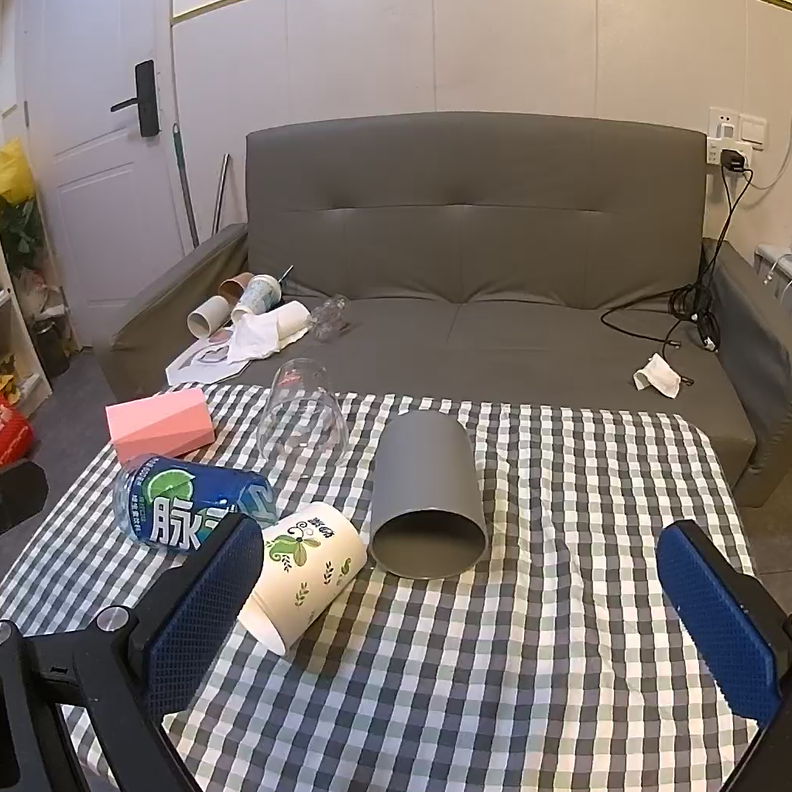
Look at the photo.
Q: To slide the pink faceted cup at (159, 427) toward the grey cup at (429, 495), which way do I push it, right or left, from the camera's view?
A: right
Q: For someone facing the lens head-on, which arm, right or left, could reach the blue drink bottle at (186, 495) without crossing their body?
A: right
Q: Which direction should the grey cup at (429, 495) be nudged, left or right, to bring it sideways toward the blue drink bottle at (186, 495) in the picture?
A: left
